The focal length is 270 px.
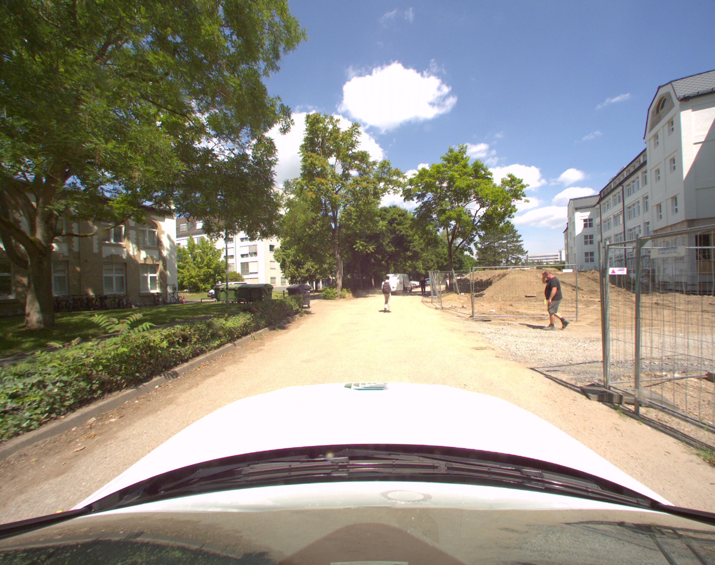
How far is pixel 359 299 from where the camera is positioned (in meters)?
21.4

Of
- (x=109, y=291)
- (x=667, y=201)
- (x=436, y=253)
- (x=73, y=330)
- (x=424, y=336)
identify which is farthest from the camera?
(x=436, y=253)

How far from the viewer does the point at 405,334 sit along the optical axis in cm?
773

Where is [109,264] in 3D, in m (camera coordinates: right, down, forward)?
(-18.35, -1.14, 19.40)

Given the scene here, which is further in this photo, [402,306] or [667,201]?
[667,201]

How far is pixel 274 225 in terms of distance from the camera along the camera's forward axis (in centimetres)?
1031

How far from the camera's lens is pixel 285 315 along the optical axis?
34.1 ft

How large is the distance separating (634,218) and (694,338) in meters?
54.0

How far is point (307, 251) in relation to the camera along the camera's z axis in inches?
834

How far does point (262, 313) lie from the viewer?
329 inches

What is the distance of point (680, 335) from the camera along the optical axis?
671 cm

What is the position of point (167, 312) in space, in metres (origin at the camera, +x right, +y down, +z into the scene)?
(-9.63, 1.55, 13.18)

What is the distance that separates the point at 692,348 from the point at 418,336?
18.4 feet

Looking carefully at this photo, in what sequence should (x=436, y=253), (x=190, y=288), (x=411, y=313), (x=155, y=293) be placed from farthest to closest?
(x=436, y=253) → (x=190, y=288) → (x=155, y=293) → (x=411, y=313)

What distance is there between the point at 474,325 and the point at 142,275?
951 inches

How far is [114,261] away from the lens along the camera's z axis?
19.2 metres

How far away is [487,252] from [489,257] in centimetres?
459

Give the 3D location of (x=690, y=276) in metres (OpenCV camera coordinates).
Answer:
(30.67, -0.45, 25.04)

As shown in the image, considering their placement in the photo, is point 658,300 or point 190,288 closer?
point 658,300

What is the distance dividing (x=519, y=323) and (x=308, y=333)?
23.6 ft

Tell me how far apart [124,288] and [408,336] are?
22.7 meters

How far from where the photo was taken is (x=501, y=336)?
7290 millimetres

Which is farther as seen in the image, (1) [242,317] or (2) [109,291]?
(2) [109,291]
